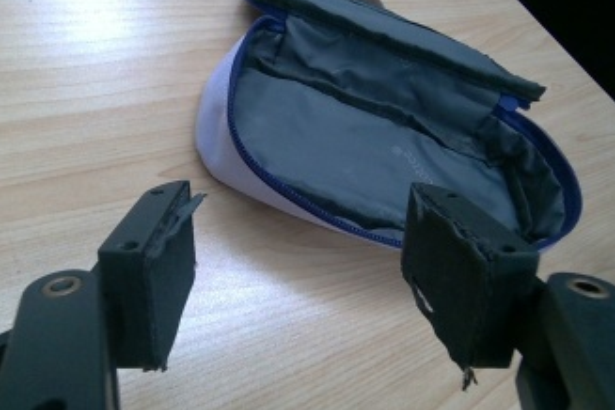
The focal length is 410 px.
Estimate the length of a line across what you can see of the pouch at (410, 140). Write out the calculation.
Physical size ≈ 21.7 cm
Edge pixels: (219, 64), (580, 208)
Size in the image = √((580 − 219)² + (208 − 64)²) = 389 px
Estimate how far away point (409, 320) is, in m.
0.21
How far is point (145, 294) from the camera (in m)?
0.07
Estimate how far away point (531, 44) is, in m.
0.42
